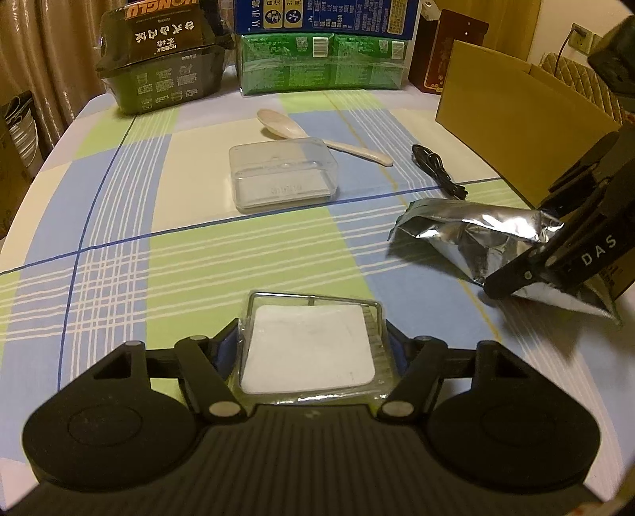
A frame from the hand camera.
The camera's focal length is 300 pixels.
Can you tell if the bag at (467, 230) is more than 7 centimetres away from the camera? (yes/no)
Yes.

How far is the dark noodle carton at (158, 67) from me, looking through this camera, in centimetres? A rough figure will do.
Close to 29 centimetres.

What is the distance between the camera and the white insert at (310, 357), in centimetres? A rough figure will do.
Around 12 centimetres.

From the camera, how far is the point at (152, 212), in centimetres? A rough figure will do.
About 22 centimetres from the camera.

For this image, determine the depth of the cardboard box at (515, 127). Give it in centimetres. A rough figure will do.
Estimated at 25 centimetres.

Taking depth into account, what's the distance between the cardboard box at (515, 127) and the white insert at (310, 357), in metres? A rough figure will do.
It's about 0.31 metres.

